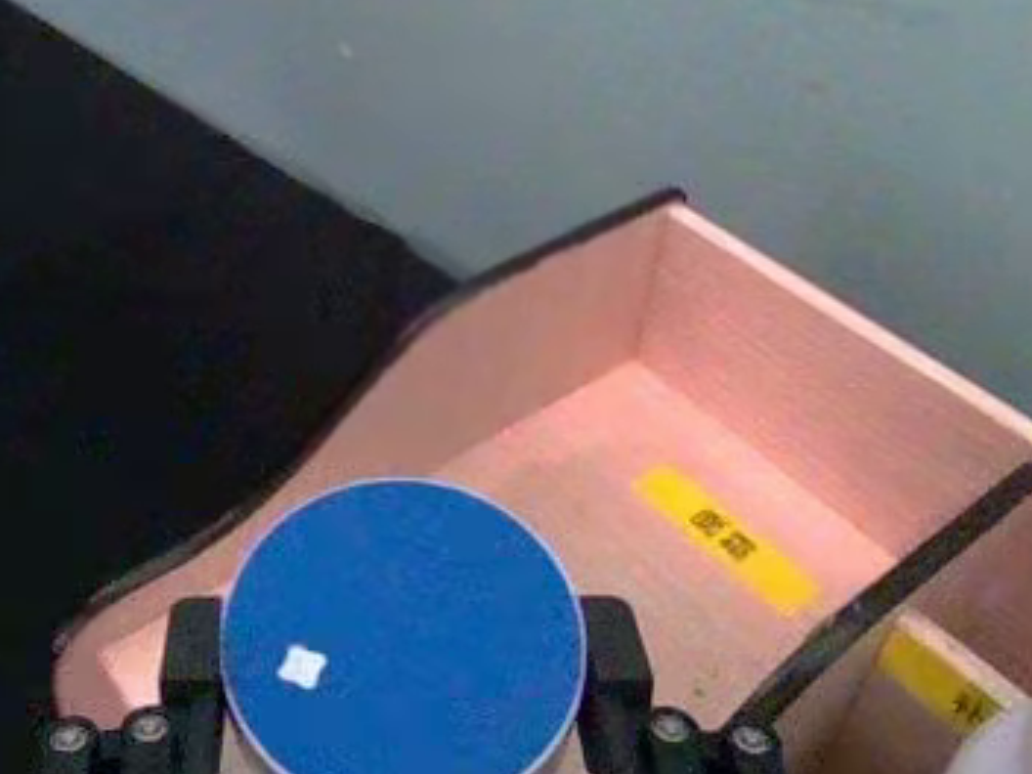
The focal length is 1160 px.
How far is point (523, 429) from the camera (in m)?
0.31
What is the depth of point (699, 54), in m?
0.36
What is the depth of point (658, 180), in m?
0.40
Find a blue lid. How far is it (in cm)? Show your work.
Pixel: (403, 625)
Endpoints: (224, 649), (584, 649)
Size in the image = 584 − 224 = 360 px
Actual size ≈ 4.5 cm
Depth = focal length × actual size ÷ size in the image = 1160 × 4.5 ÷ 360 = 14.5 cm
